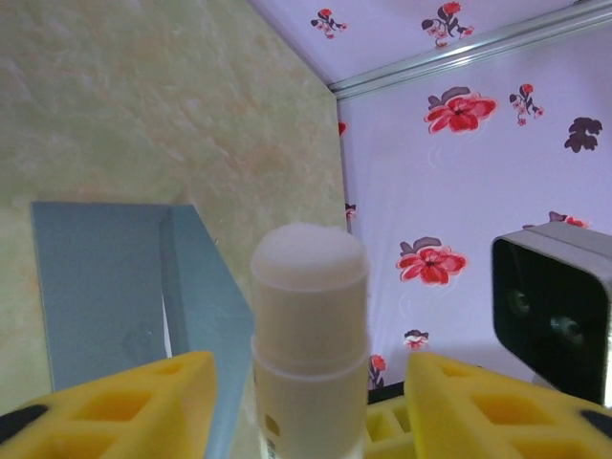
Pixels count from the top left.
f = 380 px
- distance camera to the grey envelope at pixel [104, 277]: 10 inches
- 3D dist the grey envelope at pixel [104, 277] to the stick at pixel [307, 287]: 9 inches
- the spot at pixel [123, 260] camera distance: 11 inches
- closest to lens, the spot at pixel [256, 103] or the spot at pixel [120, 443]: the spot at pixel [120, 443]
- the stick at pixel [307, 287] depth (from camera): 3 inches
